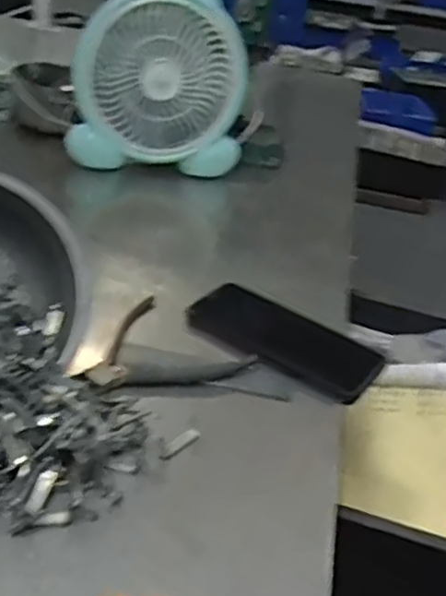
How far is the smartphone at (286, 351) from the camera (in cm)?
57.4
